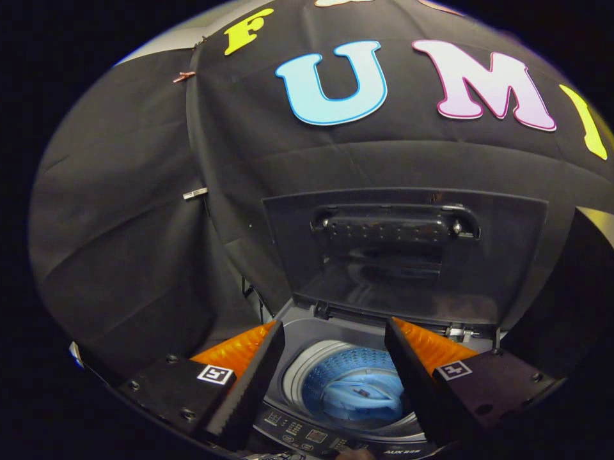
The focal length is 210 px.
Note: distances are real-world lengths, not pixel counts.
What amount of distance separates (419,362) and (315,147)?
23.00 inches

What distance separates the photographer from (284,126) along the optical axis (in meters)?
0.558

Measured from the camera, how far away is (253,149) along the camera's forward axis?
651 millimetres

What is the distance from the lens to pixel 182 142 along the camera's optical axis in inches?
27.57

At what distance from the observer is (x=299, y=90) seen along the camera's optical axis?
0.478 meters

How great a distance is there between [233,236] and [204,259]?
18.5 centimetres

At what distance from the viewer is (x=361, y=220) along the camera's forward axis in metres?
0.230

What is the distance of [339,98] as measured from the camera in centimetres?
44.3

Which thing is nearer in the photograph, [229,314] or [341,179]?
[341,179]

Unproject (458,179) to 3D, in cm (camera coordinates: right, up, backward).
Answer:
(35.3, 14.4, -39.1)

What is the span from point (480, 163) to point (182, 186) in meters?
0.997

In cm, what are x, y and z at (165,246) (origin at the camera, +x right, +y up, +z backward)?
(-58.2, -6.9, -71.0)

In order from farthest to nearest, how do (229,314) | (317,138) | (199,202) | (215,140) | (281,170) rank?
(229,314)
(199,202)
(215,140)
(281,170)
(317,138)

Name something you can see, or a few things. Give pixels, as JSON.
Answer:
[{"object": "washing machine", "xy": [304, 437]}, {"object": "blue garment", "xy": [361, 397]}, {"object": "lid", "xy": [495, 255]}, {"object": "drum", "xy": [313, 370]}]

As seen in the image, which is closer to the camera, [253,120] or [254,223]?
[253,120]

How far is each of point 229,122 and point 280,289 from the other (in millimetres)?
841

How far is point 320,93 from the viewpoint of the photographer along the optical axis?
0.457 meters

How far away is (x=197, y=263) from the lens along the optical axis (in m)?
0.826
